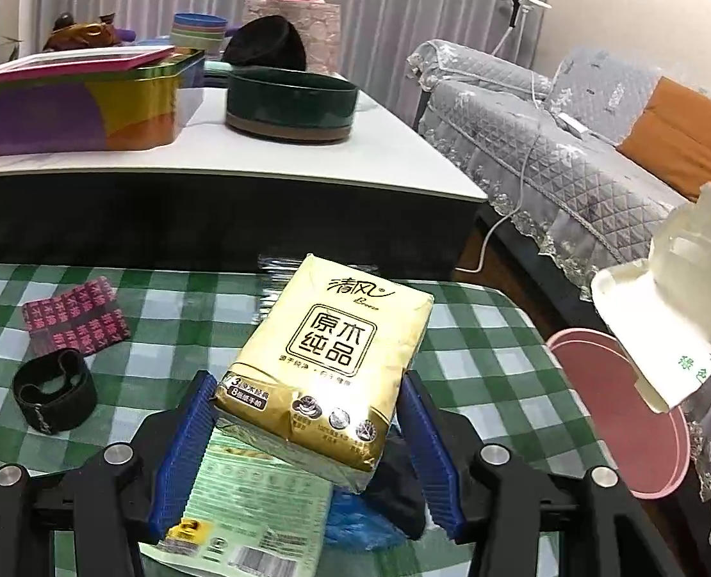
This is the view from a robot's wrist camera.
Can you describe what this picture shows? A two-jawed gripper holds a gold pack with Chinese writing above a checked tablecloth, with a white-topped table and a sofa behind.
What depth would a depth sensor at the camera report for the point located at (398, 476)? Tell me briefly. Somewhere near 0.20 meters.
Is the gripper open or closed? It is partly open, with its jaws around a pack.
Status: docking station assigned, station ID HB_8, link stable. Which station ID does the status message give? HB_8
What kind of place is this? It looks like a living room in a home.
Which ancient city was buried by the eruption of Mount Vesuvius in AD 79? Pompeii
